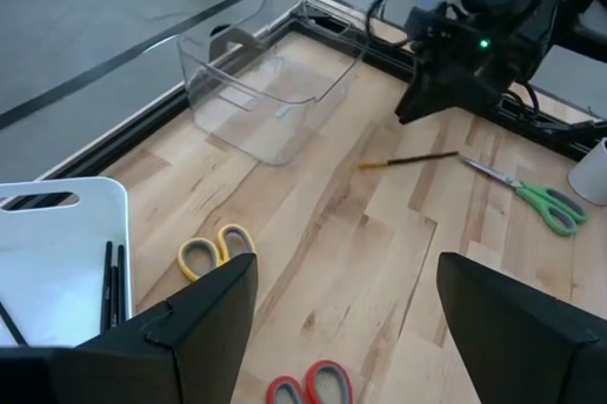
To land the fingertips on the red-handled scissors @ column 285, row 384, translate the gripper 3.7 centimeters left, 19.8 centimeters down and 15.0 centimeters forward.
Seen from the wrist camera, the brown brush is offset from the fingertips by 7.1 centimeters right.
The remaining forward travel before the fingers are even with the brown brush is 40.9 centimeters.
In the pointing direction, the distance still to close between the jaws and the yellow scissors @ column 235, row 240 is 26.3 centimeters.
